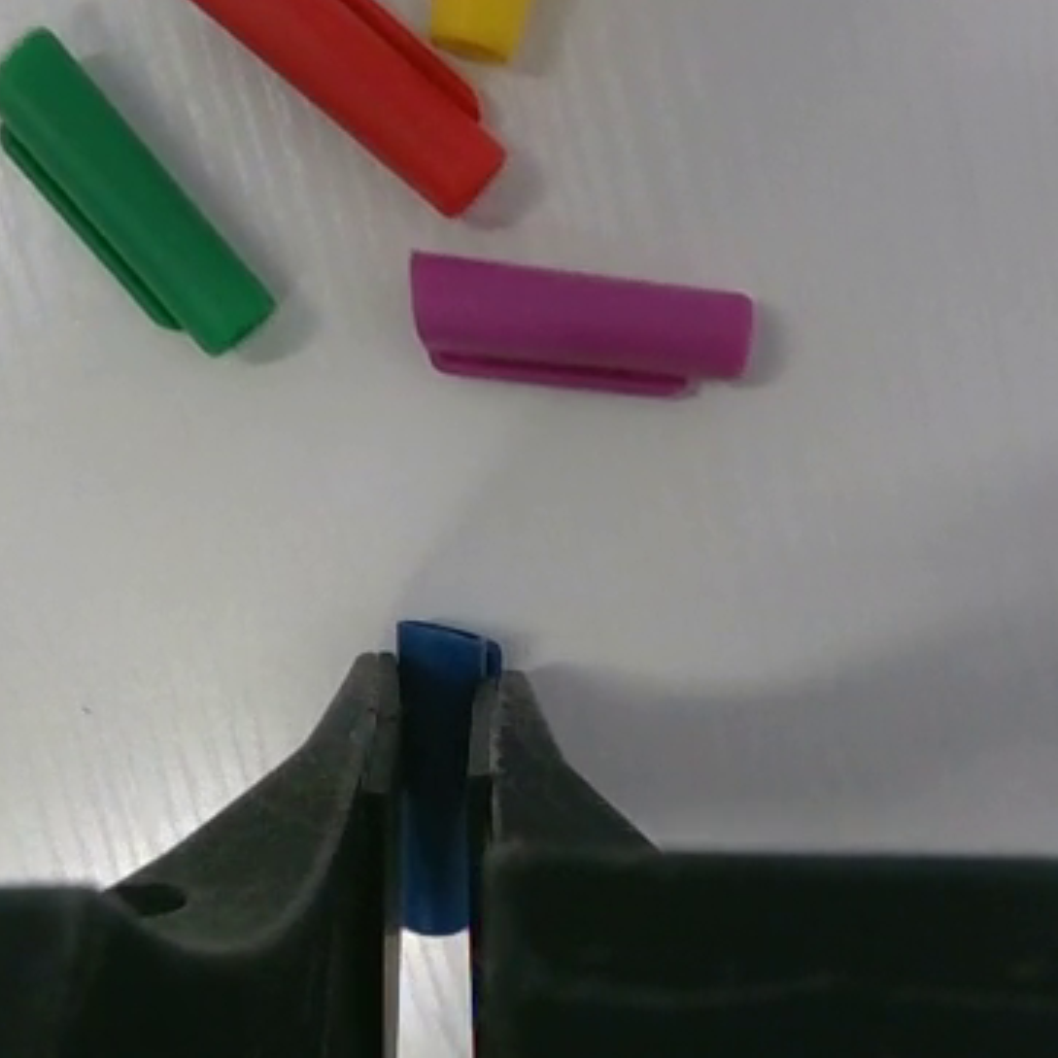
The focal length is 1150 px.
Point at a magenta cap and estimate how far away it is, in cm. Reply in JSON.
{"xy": [488, 316], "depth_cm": 13.7}
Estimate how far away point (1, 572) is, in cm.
15.3
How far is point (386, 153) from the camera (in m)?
0.137
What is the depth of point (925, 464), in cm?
14.9
